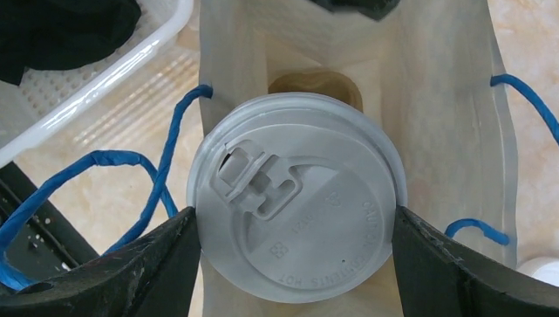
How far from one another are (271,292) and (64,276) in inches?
3.16

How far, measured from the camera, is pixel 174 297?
111mm

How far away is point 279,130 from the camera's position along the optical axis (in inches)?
5.24

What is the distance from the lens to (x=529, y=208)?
0.434 m

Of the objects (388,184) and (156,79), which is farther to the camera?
(156,79)

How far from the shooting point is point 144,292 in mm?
91

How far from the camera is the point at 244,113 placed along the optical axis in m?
0.137

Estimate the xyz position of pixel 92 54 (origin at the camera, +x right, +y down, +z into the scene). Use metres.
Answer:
(-0.200, -0.112, 0.422)

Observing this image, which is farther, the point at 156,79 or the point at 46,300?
the point at 156,79

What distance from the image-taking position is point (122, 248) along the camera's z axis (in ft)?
0.341

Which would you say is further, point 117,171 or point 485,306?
point 117,171

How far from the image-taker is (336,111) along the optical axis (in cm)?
13.6

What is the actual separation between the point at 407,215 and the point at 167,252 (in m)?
0.080

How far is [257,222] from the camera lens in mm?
145

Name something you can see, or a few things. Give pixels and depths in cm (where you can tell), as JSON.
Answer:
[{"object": "bag", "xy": [453, 125]}, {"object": "cup", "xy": [296, 200], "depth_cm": 14.2}, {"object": "white basket", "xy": [157, 3], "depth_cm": 42.1}]

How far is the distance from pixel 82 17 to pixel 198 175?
0.321 m

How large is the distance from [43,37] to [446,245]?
452 millimetres

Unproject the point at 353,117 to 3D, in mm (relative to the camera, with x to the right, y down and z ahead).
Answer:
(27, -15, 137)
